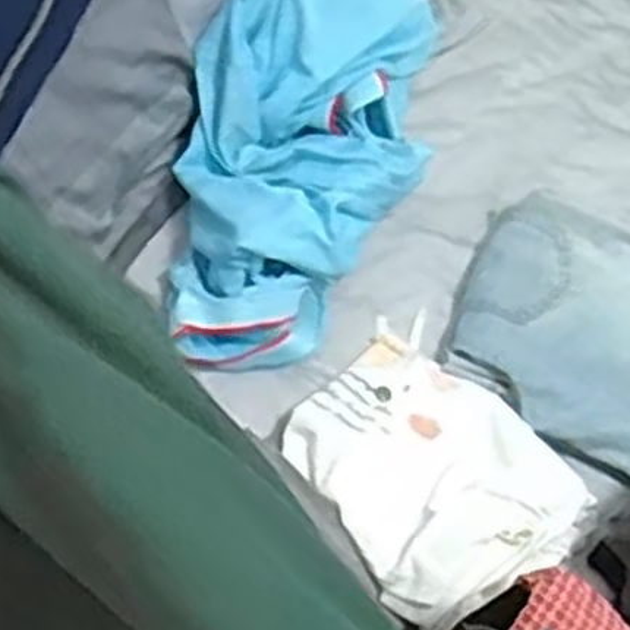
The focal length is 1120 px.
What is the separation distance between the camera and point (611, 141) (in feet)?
3.333

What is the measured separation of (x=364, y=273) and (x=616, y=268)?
0.197 meters

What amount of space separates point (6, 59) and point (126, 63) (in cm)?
17.6

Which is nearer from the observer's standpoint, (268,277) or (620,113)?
(268,277)

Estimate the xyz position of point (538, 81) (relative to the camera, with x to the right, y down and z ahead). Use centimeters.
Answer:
(20.4, -21.4, 103.8)

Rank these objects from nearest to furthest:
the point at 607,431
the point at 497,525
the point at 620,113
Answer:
the point at 497,525
the point at 607,431
the point at 620,113

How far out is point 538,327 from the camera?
865 mm

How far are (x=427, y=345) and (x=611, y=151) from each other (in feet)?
0.911

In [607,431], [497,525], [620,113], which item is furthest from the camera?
[620,113]

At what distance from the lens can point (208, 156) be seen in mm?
896

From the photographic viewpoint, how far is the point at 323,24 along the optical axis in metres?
0.897

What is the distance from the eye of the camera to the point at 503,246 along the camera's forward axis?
0.900 meters

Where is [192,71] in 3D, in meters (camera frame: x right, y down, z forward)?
(-0.099, -0.198, 0.900)

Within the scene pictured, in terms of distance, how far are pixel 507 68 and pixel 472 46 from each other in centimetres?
3.8

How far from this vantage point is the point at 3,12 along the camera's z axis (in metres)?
0.686

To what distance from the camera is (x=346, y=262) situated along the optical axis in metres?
0.850

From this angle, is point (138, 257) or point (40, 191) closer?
point (40, 191)

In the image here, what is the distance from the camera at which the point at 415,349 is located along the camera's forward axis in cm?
87.1

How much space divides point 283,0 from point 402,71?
0.143m

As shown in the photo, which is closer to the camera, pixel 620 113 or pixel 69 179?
pixel 69 179

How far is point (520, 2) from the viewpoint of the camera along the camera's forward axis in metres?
1.084

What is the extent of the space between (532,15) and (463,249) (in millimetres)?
287

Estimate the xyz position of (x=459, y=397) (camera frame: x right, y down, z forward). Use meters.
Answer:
(0.106, 0.061, 0.838)
